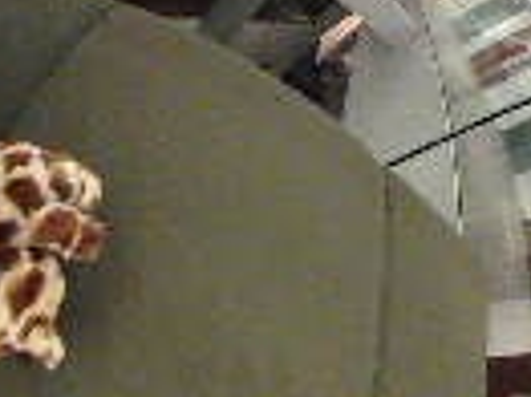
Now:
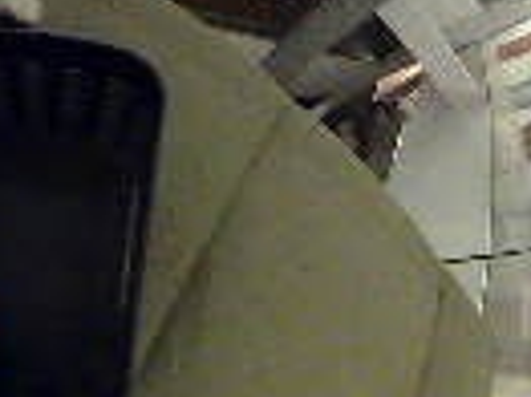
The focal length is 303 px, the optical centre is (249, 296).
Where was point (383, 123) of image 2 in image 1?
[331, 83]
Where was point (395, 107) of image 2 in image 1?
[340, 65]
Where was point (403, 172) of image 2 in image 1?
[355, 115]
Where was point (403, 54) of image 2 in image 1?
[336, 8]
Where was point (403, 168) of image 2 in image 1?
[354, 112]
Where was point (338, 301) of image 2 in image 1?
[206, 211]
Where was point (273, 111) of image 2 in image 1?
[89, 13]
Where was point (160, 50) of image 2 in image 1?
out of view
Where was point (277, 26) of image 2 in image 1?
[199, 2]
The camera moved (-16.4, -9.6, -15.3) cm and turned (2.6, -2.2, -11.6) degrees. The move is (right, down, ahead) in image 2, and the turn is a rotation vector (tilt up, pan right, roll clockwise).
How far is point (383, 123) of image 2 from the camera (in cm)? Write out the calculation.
Same point in image 1: (331, 83)
Lens distortion: too large to triangulate
Estimated depth ≈ 516.7 cm
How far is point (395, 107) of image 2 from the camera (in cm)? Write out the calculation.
Same point in image 1: (340, 65)
Lens distortion: too large to triangulate
Estimated depth ≈ 504.7 cm
